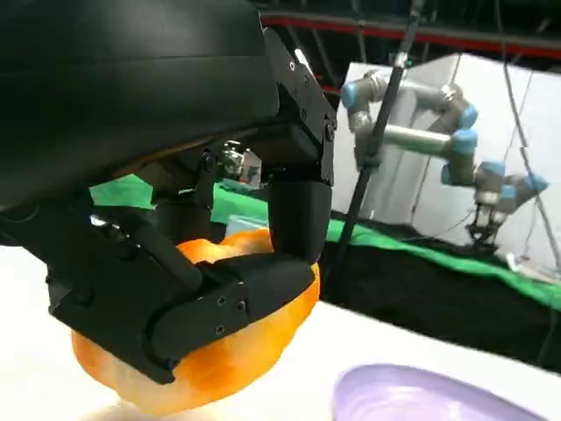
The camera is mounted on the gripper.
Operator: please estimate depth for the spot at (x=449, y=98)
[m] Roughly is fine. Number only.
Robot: 1.32
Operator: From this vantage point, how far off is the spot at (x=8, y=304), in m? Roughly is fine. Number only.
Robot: 0.26
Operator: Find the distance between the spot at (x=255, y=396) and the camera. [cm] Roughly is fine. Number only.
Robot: 23
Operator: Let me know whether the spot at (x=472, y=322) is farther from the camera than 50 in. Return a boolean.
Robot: False
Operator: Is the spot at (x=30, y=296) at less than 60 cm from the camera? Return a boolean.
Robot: True
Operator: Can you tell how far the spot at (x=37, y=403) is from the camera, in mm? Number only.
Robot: 171
